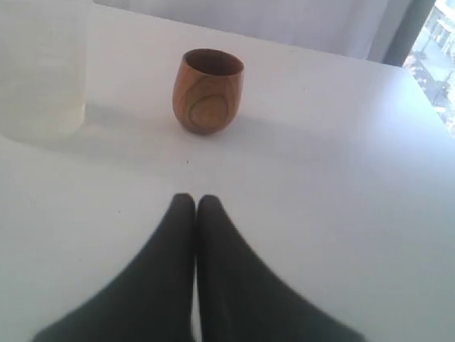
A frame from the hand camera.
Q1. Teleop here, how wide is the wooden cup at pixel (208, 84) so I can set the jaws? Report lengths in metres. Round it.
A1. 0.07 m

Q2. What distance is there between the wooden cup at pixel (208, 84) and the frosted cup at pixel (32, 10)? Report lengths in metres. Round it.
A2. 0.18 m

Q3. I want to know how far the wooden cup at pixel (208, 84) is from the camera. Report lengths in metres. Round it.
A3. 0.42 m

